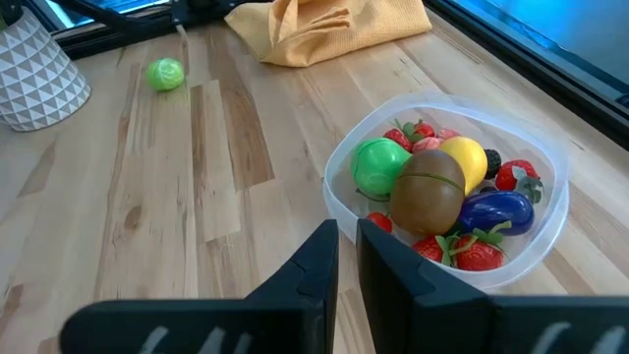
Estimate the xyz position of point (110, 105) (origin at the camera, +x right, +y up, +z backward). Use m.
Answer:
(-0.321, 0.113, -0.485)

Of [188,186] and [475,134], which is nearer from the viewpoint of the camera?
[475,134]

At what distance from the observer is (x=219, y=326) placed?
0.04 metres

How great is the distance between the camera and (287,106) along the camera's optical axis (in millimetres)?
417

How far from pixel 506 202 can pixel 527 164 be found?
0.157 ft

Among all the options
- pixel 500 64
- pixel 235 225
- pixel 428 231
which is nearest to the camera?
pixel 428 231

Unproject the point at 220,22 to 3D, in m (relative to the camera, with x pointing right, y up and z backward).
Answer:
(-0.197, 0.308, -0.624)

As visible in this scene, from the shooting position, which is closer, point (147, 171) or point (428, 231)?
point (428, 231)

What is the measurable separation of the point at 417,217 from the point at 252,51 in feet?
1.39

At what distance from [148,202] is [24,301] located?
0.435ft

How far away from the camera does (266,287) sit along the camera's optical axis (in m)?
0.06

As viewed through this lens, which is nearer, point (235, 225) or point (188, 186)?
point (235, 225)

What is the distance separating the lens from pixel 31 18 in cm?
42.3

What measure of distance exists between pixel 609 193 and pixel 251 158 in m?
0.34

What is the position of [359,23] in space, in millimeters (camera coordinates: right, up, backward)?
(56, 232, -472)

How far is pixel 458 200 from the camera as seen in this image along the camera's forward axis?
0.739 feet

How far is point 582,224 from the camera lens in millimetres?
259

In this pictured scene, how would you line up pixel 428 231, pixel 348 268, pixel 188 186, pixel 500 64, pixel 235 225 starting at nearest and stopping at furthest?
pixel 428 231 < pixel 348 268 < pixel 235 225 < pixel 188 186 < pixel 500 64

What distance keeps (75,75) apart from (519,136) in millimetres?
603

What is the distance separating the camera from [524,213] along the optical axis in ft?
0.77

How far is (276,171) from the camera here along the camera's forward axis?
346 millimetres

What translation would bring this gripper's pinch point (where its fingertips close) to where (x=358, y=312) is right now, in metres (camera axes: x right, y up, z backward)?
(0.017, -0.081, -0.133)

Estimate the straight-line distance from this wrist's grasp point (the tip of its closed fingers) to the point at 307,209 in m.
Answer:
0.20

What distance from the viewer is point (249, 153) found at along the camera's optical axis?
1.213ft

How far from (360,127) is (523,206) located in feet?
0.48

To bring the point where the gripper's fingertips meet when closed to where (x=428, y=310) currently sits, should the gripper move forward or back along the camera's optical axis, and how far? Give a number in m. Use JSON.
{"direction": "back", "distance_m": 0.057}

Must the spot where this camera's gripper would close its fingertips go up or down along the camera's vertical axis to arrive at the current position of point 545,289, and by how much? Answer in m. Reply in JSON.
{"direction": "down", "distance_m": 0.061}
